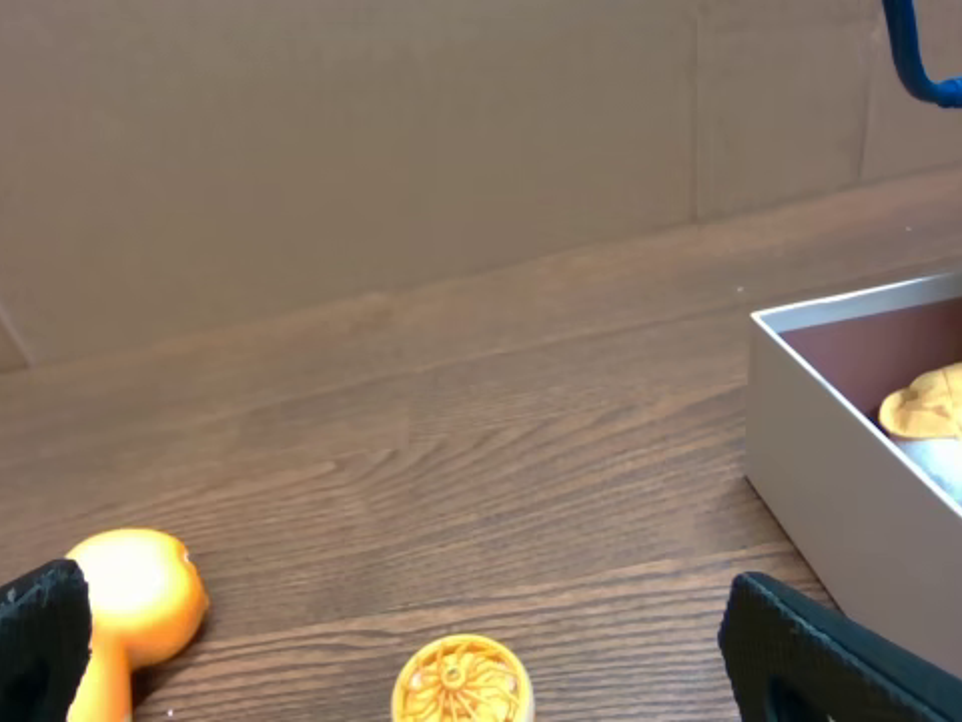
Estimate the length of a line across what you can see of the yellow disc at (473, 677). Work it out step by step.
True span ≈ 4.8 cm
Endpoints: (397, 677), (528, 677)
Span in the image = 528 - 397 = 131 px
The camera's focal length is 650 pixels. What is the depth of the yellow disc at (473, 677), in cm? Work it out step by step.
Depth = focal length × true span / span in the image = 650 × 4.8 / 131 = 23.8 cm
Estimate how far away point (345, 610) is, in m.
0.306
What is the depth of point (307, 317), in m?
0.600
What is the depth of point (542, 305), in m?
0.518
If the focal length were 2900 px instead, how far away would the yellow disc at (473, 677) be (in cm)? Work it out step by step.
Depth = focal length × true span / span in the image = 2900 × 4.8 / 131 = 106.3 cm
